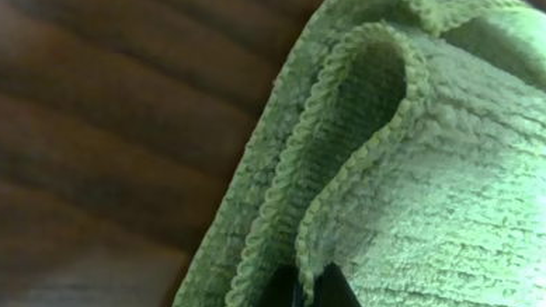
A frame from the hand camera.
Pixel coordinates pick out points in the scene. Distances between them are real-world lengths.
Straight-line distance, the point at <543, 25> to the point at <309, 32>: 6.3 centimeters.
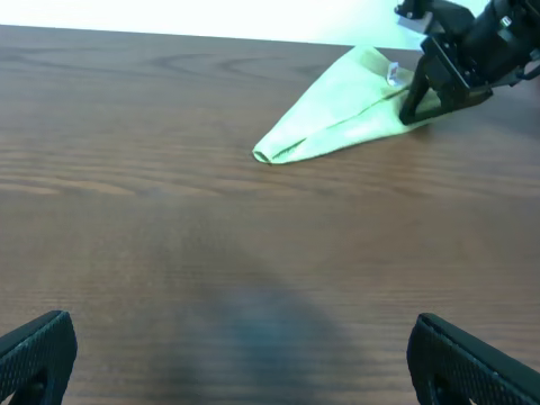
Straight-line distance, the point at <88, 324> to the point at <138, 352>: 3.9 centimeters.
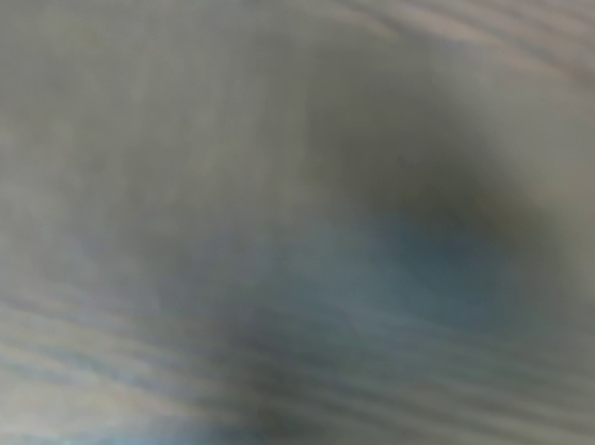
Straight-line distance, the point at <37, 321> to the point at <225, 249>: 7.3 centimeters.
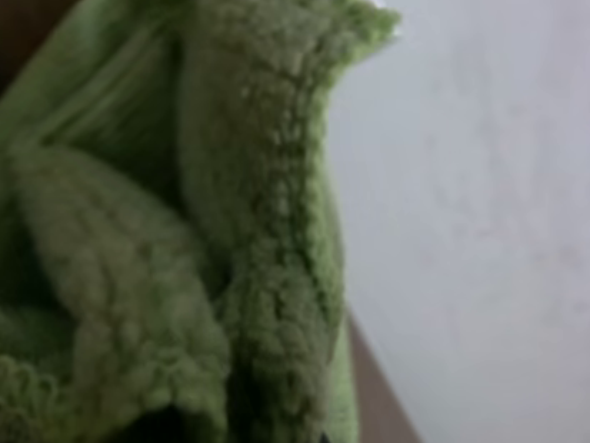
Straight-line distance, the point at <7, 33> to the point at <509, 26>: 16.9 centimeters.
